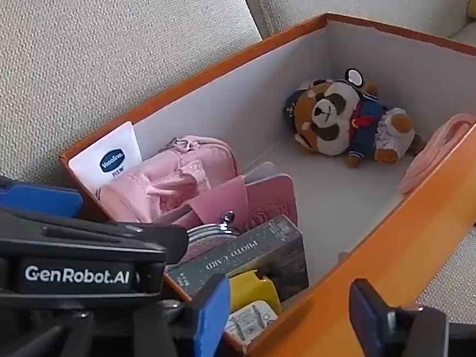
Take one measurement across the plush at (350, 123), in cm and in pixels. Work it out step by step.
True size ≈ 8.9 cm
Edge pixels: (302, 147), (385, 106)
Size in the image = sqrt((385 - 302)^2 + (147 - 106)^2) = 93 px
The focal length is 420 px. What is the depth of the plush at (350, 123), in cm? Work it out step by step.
Distance = focal length * true size / size in the image = 420 * 8.9 / 93 = 40.2 cm
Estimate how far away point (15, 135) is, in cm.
27.2
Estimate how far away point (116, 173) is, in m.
0.307
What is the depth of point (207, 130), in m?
0.363
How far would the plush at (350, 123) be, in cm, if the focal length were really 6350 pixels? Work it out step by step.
Distance = focal length * true size / size in the image = 6350 * 8.9 / 93 = 607.7 cm
